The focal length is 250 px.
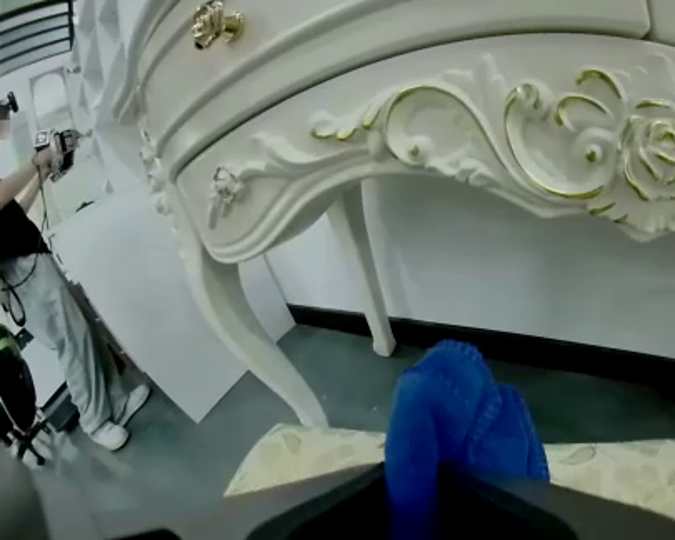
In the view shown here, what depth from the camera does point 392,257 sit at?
701 mm

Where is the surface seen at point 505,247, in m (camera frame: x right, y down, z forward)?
(0.364, -0.068, 0.488)

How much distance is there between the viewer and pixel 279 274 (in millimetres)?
1103

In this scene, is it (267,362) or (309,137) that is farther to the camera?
(267,362)

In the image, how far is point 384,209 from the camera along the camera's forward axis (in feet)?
2.144

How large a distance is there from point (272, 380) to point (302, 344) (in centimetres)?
60.1

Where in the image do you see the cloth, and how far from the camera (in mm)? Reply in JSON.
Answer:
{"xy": [452, 414], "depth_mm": 83}

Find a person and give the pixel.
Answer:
[29, 290]

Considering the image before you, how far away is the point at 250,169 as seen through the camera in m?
0.180

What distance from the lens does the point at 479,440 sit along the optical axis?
78 millimetres

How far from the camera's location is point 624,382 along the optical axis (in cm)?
34.0

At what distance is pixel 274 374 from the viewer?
0.436 meters

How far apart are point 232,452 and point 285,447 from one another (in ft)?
2.506

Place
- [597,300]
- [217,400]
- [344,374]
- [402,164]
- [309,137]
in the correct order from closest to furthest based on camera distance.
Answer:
1. [402,164]
2. [309,137]
3. [597,300]
4. [344,374]
5. [217,400]

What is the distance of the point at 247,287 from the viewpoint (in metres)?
1.040

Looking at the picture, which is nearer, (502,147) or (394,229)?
(502,147)

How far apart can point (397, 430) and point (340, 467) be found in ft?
0.169

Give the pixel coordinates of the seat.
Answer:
[660, 482]

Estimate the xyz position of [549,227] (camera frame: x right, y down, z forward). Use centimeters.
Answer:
(41.7, -11.4, 40.9)

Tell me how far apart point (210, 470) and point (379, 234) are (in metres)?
0.884
